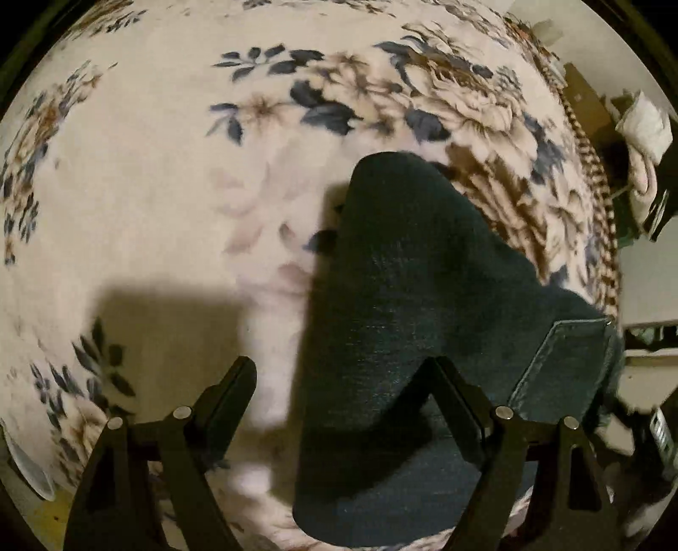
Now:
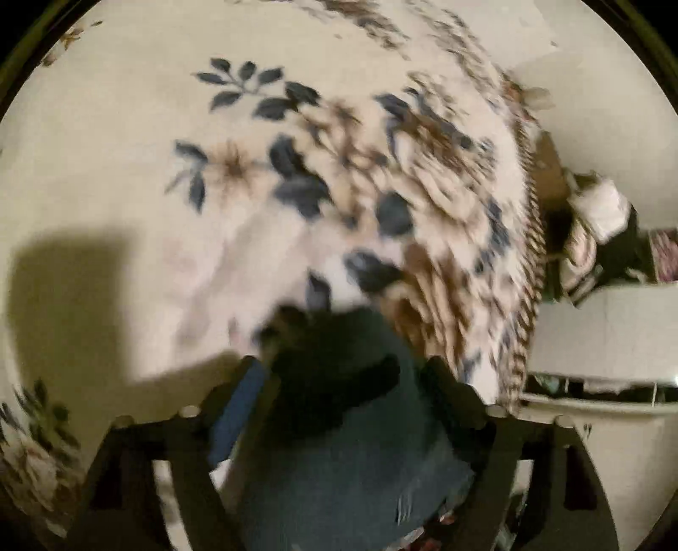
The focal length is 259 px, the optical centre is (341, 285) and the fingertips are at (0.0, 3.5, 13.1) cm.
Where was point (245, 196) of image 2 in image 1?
[278, 125]
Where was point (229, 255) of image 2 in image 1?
[273, 171]
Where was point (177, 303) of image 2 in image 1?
[230, 215]
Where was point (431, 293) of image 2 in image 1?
[490, 193]
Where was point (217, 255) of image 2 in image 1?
[261, 172]
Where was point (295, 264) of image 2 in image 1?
[339, 168]
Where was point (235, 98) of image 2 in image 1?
[250, 69]
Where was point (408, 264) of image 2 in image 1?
[456, 163]
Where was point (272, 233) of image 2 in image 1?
[309, 148]
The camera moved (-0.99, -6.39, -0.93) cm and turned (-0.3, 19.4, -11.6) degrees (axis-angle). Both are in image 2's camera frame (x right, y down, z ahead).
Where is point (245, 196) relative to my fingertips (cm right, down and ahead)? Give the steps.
In image 1: (278, 125)
Lens distortion: too large to triangulate
Depth ≈ 13.1 cm
Right of the camera ≈ -5.3 cm
Down from the camera ≈ -5.0 cm
From the fingertips = (right, down, depth) − fingertips = (-5.3, -5.0, 13.1) − (0.0, 3.5, 13.1) = (-5.3, -8.5, 0.0) cm
Between the fingers? no
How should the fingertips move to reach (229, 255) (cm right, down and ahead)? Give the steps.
In image 1: (273, 171)
Lens distortion: too large to triangulate
Depth ≈ 12.7 cm
Right of the camera ≈ -5.9 cm
Down from the camera ≈ -1.6 cm
From the fingertips = (right, down, depth) − fingertips = (-5.9, -1.6, 12.7) − (0.0, 3.5, 13.1) = (-5.9, -5.1, -0.4) cm
Between the fingers? no
